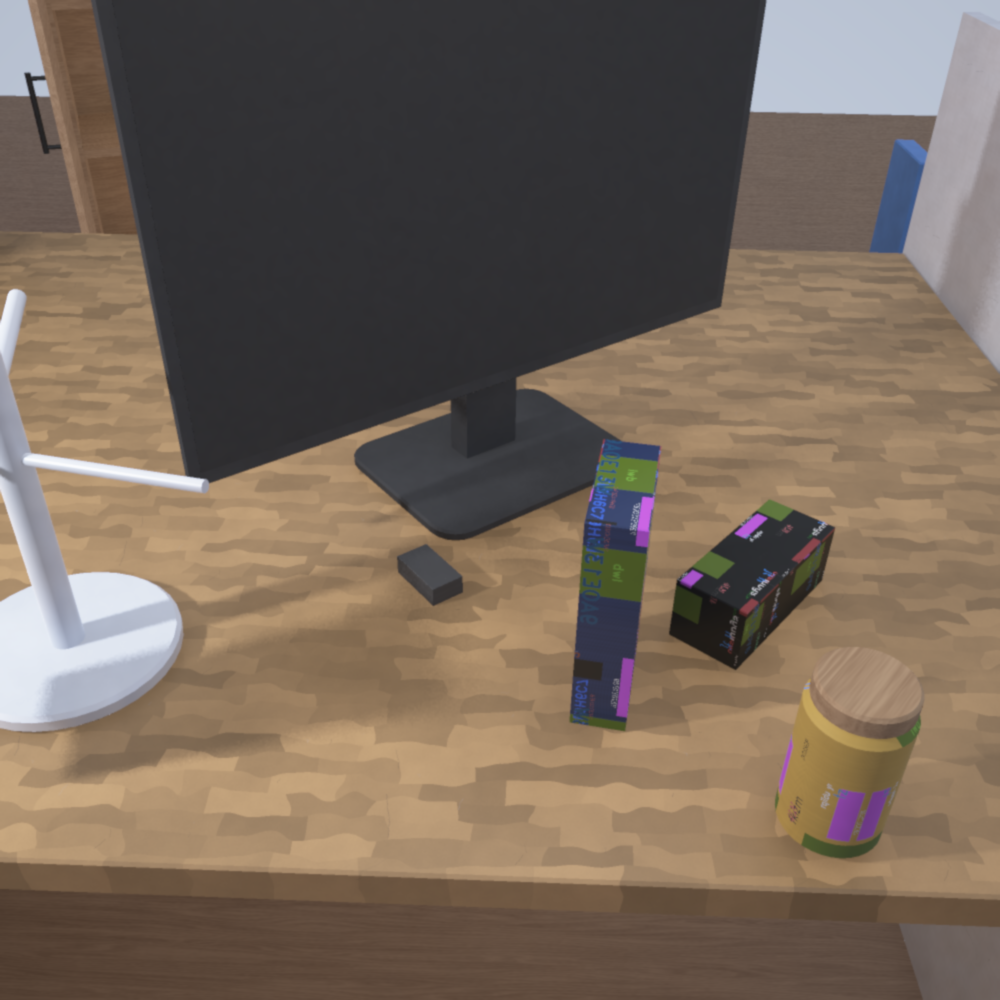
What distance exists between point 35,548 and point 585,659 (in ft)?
1.178

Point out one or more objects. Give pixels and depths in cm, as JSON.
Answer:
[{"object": "jar", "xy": [848, 751], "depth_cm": 52.8}]

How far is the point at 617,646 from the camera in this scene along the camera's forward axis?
0.618m

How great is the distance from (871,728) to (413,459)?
499mm

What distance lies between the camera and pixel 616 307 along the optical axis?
92.2 cm

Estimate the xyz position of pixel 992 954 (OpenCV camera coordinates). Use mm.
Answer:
(523, 482, 1067)

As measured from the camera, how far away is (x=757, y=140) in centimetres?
440.2

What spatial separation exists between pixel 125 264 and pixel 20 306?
2.265ft

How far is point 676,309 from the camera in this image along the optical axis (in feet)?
3.200

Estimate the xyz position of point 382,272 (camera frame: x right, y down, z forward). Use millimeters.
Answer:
(-88, -169, 749)

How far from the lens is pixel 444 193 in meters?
0.749

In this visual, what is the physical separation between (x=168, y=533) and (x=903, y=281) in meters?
0.965

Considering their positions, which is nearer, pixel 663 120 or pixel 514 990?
pixel 663 120

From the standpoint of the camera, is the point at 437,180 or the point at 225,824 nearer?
the point at 225,824

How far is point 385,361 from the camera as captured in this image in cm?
79.0

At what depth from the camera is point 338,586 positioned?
2.548ft

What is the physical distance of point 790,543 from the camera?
29.15 inches

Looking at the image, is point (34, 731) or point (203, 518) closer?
point (34, 731)
